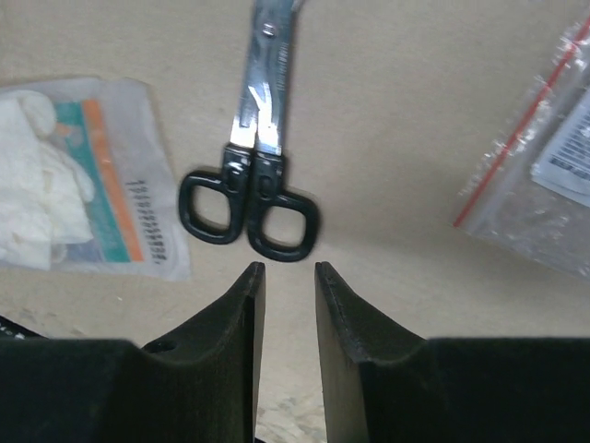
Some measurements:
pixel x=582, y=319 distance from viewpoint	0.16 m.
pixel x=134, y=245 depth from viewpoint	0.20 m.
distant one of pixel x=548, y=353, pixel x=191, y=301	Pixel x=191, y=301.
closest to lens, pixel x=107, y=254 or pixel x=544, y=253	Pixel x=544, y=253.
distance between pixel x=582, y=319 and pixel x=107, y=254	0.22 m.
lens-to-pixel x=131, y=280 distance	0.21 m.
